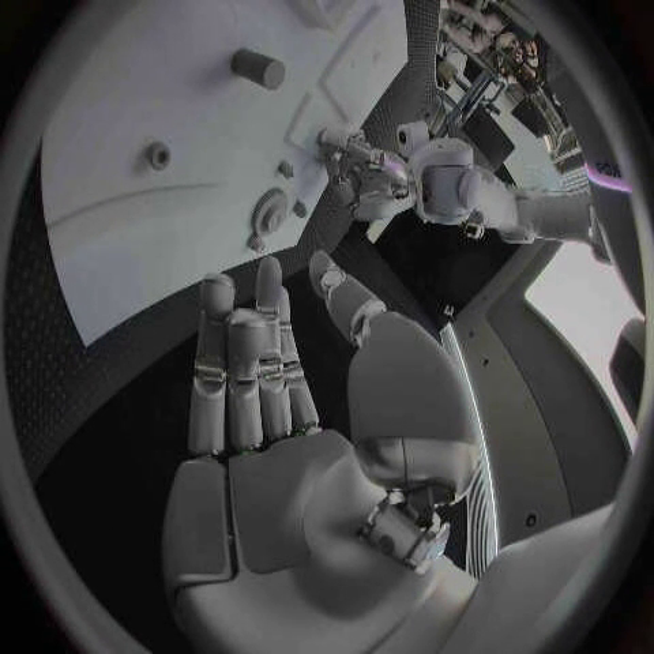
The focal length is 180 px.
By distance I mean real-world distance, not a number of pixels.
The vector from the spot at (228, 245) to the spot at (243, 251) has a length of 39 millimeters.
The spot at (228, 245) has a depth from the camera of 222 millimeters.
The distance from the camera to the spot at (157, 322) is 186 millimeters.
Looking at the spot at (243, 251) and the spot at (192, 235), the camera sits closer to the spot at (192, 235).
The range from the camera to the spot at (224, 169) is 136 millimeters.
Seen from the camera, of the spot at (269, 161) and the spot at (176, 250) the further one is the spot at (269, 161).
